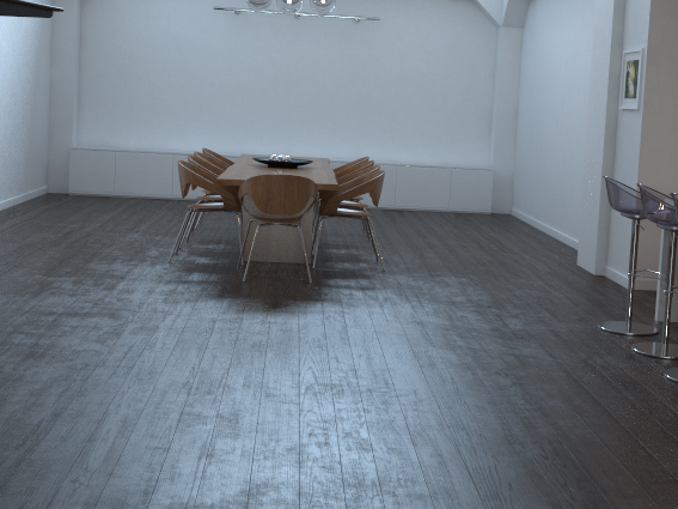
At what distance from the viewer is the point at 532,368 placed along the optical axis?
5850 mm

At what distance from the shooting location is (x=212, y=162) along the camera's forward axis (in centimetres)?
1088

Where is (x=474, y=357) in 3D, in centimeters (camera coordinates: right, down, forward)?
(77, 58, 605)

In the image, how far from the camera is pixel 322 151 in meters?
14.6

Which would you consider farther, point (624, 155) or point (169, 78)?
point (169, 78)

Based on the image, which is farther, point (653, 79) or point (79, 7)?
point (79, 7)

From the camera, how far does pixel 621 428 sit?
4804 mm

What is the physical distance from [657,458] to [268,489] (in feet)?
5.43

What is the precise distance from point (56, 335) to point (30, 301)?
3.40 ft

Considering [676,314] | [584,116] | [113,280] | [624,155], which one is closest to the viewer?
[676,314]

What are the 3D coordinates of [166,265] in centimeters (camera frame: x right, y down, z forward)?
(-140, 8, 879)

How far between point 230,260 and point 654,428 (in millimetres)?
5031

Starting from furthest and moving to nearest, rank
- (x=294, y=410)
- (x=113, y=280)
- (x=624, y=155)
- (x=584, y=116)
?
(x=584, y=116)
(x=624, y=155)
(x=113, y=280)
(x=294, y=410)

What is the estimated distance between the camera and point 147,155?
14.0 metres

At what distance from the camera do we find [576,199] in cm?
1111

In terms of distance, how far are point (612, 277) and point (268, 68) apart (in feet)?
22.4

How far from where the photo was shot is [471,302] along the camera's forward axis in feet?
25.4

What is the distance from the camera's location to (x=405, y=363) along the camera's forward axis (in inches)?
230

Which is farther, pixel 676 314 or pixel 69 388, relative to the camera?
pixel 676 314

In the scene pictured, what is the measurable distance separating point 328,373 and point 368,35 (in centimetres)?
950

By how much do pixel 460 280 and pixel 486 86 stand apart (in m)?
6.45

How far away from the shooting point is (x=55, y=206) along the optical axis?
497 inches

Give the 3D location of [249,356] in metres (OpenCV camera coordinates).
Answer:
(-0.48, 0.55, 5.86)
